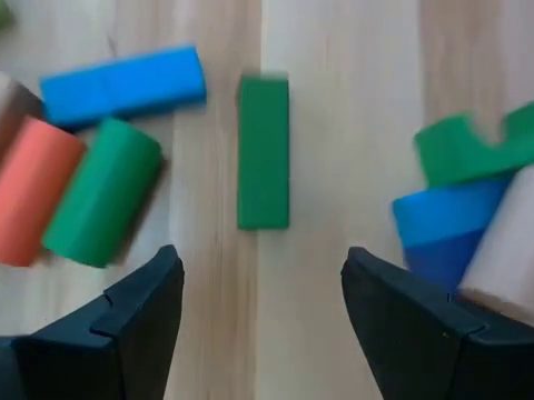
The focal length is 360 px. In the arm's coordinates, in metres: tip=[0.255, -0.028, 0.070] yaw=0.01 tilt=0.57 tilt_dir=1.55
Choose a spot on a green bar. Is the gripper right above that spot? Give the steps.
Green bar: pixel (263, 195)
Going straight down, the gripper lands at: (247, 272)
Error right in the picture ≈ 0.007 m
Error up in the picture ≈ 0.036 m
Picture right, in the arm's axes = (cos(yaw), sin(yaw)) = (cos(0.01), sin(0.01)) = (1.000, 0.010)
Picture up, in the arm's axes = (-sin(yaw), cos(yaw)) = (-0.010, 1.000)
Move = error right × picture right + error up × picture up = 0.007 × (1.000, 0.010) + 0.036 × (-0.010, 1.000) = (0.007, 0.036) m
Goal = tip + move = (0.255, -0.028) + (0.007, 0.036) = (0.262, 0.008) m
Length of the move = √(0.007² + 0.036²) = 0.037 m
Lined up (within 0.02 m)? 0.037 ≥ 0.02, so no
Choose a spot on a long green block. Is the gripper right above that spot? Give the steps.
Long green block: pixel (115, 178)
Going straight down, the gripper lands at: (247, 272)
Error right in the picture ≈ -0.058 m
Error up in the picture ≈ 0.039 m
Picture right, in the arm's axes = (cos(yaw), sin(yaw)) = (cos(0.01), sin(0.01)) = (1.000, 0.010)
Picture up, in the arm's axes = (-sin(yaw), cos(yaw)) = (-0.010, 1.000)
Move = error right × picture right + error up × picture up = -0.058 × (1.000, 0.010) + 0.039 × (-0.010, 1.000) = (-0.058, 0.038) m
Goal = tip + move = (0.255, -0.028) + (-0.058, 0.038) = (0.197, 0.010) m
Length of the move = √((-0.058)² + 0.038²) = 0.069 m
Lined up (within 0.02 m)? 0.069 ≥ 0.02, so no
